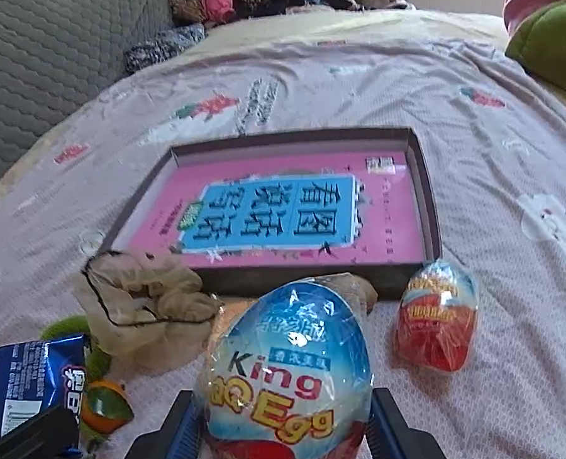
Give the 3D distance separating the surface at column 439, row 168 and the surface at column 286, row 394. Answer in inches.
roughly 14.5 inches
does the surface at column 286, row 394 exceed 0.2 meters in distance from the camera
no
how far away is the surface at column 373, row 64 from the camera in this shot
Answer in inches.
roughly 27.0 inches
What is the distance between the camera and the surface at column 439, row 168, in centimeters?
roughly 39.7 centimeters
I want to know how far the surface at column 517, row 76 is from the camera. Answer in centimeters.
roughly 54.4 centimeters
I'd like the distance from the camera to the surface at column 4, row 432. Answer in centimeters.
roughly 11.6 centimeters
